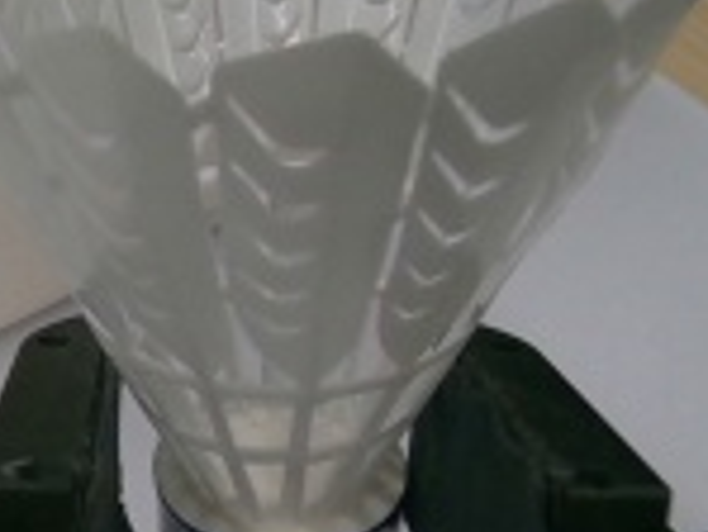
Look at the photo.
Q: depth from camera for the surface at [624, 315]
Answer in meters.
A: Estimated at 0.337 m.
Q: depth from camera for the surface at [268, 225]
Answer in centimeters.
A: The surface at [268, 225] sits about 6.3 cm away.
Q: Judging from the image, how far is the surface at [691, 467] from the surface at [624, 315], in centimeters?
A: It's about 5.2 cm.
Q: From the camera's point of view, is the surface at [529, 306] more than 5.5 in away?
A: yes
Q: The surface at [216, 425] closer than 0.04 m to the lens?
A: no
